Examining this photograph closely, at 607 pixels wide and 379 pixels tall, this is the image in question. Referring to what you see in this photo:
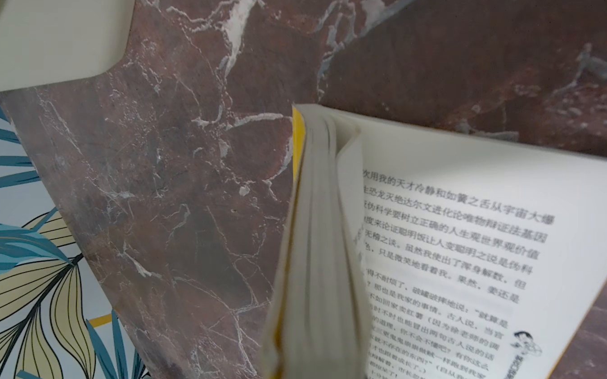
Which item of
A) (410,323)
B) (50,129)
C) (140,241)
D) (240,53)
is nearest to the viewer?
(410,323)

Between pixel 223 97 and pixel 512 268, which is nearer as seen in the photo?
pixel 512 268

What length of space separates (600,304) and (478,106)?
0.302 feet

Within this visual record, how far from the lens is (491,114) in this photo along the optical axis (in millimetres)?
118

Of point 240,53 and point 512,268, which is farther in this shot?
point 240,53

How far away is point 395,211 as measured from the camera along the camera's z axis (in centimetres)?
14.9

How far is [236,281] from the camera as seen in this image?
0.933 ft

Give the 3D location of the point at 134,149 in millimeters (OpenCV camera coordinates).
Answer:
(-161, -35, 307)

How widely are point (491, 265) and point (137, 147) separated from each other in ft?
1.003

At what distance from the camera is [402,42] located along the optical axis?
130mm

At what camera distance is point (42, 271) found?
571 millimetres

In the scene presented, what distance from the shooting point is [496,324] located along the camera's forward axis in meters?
0.140

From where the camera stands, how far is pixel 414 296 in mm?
159

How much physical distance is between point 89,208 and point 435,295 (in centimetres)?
47.5

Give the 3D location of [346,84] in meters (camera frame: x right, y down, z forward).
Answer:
(0.022, -0.048, 0.152)

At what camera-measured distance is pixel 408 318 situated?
166 millimetres

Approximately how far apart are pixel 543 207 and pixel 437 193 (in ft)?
0.133

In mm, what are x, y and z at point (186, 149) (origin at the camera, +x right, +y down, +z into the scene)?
(-94, -30, 255)

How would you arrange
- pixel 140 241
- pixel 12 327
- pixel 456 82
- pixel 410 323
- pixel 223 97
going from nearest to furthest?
pixel 456 82, pixel 410 323, pixel 223 97, pixel 140 241, pixel 12 327

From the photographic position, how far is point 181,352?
1.471ft

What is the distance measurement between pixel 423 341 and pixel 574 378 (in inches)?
2.71

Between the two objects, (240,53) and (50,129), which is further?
(50,129)

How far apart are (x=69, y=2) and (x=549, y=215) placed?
0.893 ft
